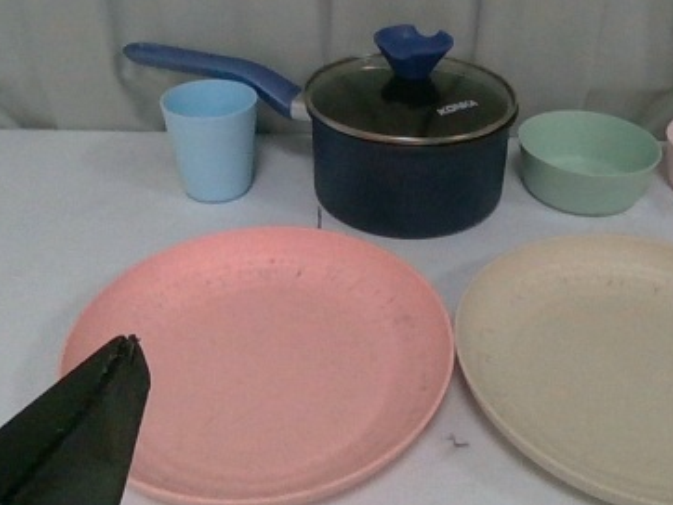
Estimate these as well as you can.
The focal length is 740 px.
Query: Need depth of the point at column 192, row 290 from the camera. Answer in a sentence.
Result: The camera is separated from the point at column 192, row 290 by 50.9 centimeters.
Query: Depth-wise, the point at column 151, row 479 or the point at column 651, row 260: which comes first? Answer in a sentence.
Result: Of the two, the point at column 151, row 479 and the point at column 651, row 260, the one nearest the camera is the point at column 151, row 479.
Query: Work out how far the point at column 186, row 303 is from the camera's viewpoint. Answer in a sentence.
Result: From the lens, the point at column 186, row 303 is about 50.3 centimeters away.
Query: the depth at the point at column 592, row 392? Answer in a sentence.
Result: The estimated depth of the point at column 592, row 392 from the camera is 43.5 centimeters.
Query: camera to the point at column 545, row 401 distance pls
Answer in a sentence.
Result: Relative to the camera, the point at column 545, row 401 sits at a depth of 43.1 centimeters.
